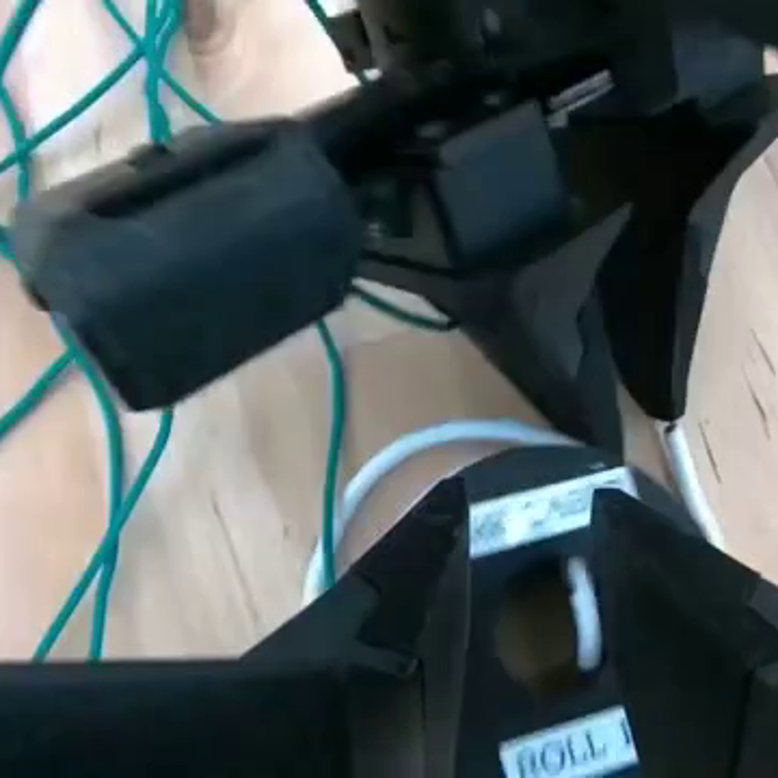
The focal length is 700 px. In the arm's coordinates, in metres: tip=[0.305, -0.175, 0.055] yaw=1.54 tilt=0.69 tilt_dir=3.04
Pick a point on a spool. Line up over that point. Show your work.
Spool: at (543, 627)
Where the gripper would land: (516, 531)
Gap right in the picture ≈ 0.005 m
Gap up in the picture ≈ -0.018 m
Picture right, in the arm's axes = (cos(yaw), sin(yaw)) = (cos(1.54), sin(1.54)) = (0.031, 1.000)
Picture up, in the arm's axes = (-sin(yaw), cos(yaw)) = (-1.000, 0.031)
Move = gap right * picture right + gap up * picture up = 0.005 * (0.031, 1.000) + (-0.018) * (-1.000, 0.031) = (0.018, 0.004) m
Target = tip + move = (0.305, -0.175) + (0.018, 0.004) = (0.323, -0.171) m
Distance to move = sqrt(0.018^2 + 0.004^2) = 0.018 m
Lined up before the move (within 0.02 m)? 0.018 < 0.02, so yes
